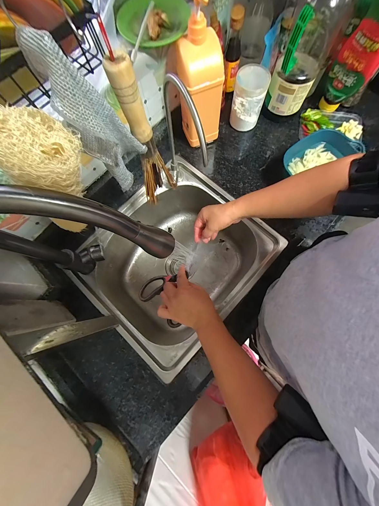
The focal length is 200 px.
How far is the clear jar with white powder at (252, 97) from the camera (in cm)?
54.0
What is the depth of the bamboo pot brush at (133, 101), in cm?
31.2
